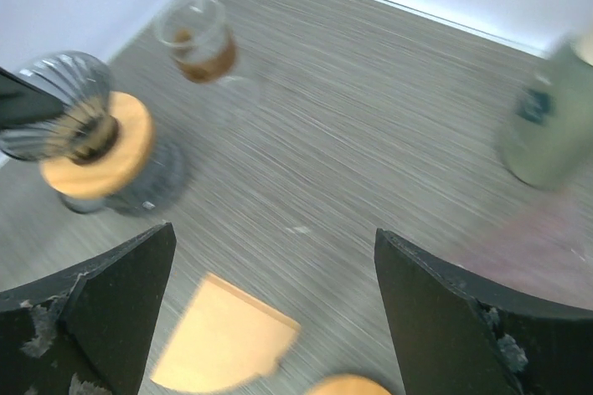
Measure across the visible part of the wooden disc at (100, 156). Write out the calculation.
True span: about 11.3 cm
Opposite edges: (64, 193), (148, 110)
Span in pixels = sqrt((148 - 64)^2 + (193 - 110)^2) = 118 px
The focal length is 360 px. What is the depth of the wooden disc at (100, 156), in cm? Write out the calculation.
Depth = focal length * true span / span in pixels = 360 * 11.3 / 118 = 34.5 cm
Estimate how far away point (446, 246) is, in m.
0.350
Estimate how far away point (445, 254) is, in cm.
34.6
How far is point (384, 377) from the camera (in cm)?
31.5
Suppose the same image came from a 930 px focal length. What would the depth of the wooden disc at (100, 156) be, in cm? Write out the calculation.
Depth = focal length * true span / span in pixels = 930 * 11.3 / 118 = 89.1 cm
